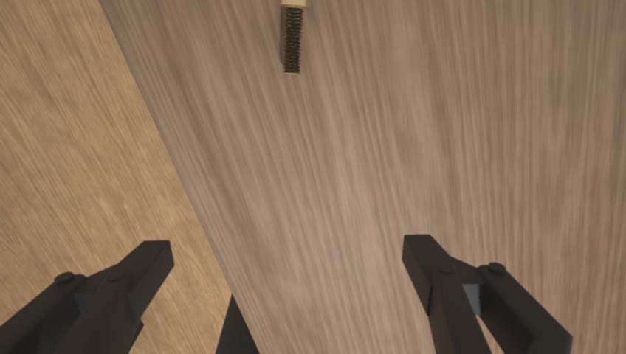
Question: Depth reading at the bolt located at (x=293, y=33)? Measure in centimeters. Roughly is fine. Just the number.
Answer: 31

Question: Would you say point (x=4, y=1) is behind point (x=8, y=279), depth-wise, from the camera's view? Return a boolean.
Answer: False

Question: which of point (x=100, y=60) and point (x=35, y=206) does the camera see from farther away
Answer: point (x=35, y=206)

Question: How far does point (x=331, y=346) lie from the point of view of this shot? Measure in centimeters. Roughly is fine. Just the number.
Answer: 51

Question: Where along the depth axis is point (x=226, y=269), counting from the camera? Measure in centimeters. Roughly is fine. Just the number.
Answer: 44

Question: What depth would a depth sensor at the camera report for point (x=64, y=110)? Measure in centimeters. Roughly is fine. Just the number.
Answer: 109

